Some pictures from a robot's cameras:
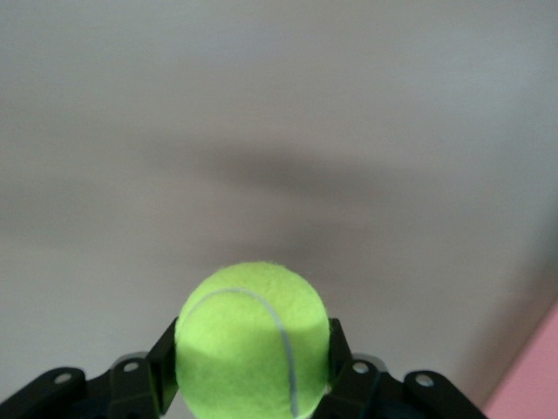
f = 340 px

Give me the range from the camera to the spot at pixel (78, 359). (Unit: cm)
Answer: 35.7 centimetres
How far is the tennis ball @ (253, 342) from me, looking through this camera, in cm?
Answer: 11.1 centimetres
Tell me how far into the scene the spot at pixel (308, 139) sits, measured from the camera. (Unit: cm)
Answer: 30.7 centimetres
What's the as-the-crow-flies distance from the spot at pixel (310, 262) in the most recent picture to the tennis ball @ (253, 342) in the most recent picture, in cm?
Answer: 25.1 centimetres
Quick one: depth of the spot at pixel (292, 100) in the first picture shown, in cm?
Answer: 29.1 centimetres
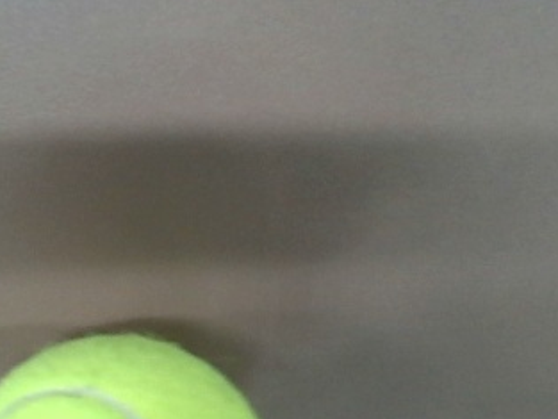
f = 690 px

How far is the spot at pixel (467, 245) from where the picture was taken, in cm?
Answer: 17.0 centimetres
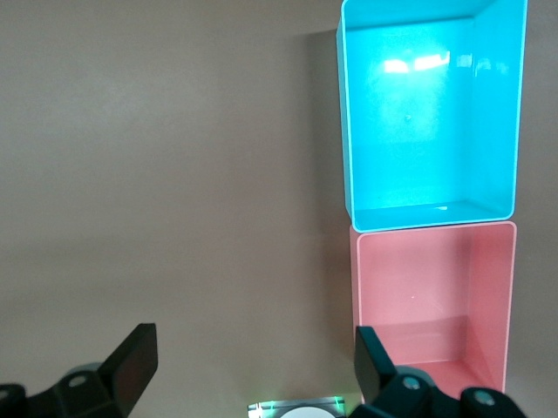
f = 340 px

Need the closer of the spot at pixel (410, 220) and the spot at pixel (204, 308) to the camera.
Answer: the spot at pixel (410, 220)
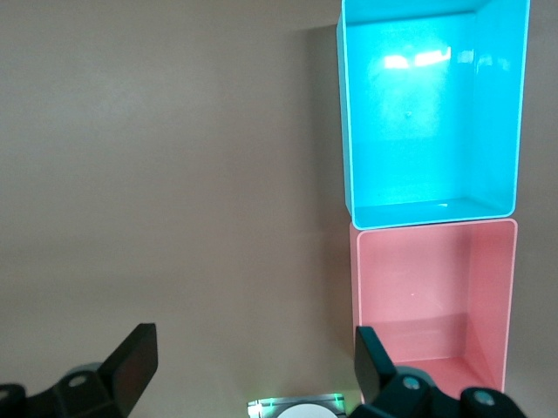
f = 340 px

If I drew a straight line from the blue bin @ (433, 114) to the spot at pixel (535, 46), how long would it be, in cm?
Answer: 18.3 centimetres
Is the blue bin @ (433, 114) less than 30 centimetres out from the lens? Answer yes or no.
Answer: no
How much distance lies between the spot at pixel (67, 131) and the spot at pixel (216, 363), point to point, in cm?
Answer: 50.1 centimetres
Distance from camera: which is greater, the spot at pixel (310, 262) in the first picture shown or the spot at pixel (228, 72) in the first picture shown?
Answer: the spot at pixel (310, 262) in the first picture shown
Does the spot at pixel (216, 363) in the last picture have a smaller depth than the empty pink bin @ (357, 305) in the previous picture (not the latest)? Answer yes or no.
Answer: no
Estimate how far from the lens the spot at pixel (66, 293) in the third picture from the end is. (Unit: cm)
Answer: 15.0 centimetres
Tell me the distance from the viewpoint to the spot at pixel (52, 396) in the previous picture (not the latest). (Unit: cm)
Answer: 10.0 centimetres
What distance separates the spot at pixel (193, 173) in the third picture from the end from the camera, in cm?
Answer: 15.0 centimetres
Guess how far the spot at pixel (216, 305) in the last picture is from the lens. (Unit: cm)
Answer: 63.2 centimetres
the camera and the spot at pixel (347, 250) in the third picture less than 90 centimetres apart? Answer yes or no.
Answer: yes
